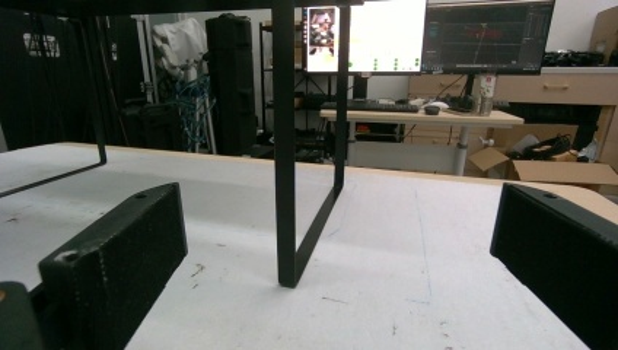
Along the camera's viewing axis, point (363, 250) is 0.8 ft out.
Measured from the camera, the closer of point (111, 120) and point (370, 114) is point (370, 114).
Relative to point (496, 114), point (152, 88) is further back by 3.1 ft.
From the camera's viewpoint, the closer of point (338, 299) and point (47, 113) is point (338, 299).
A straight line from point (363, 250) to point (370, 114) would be 3.6 ft long.
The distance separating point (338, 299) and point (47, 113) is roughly 6.5 ft.
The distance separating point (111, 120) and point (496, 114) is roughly 6.2 ft.
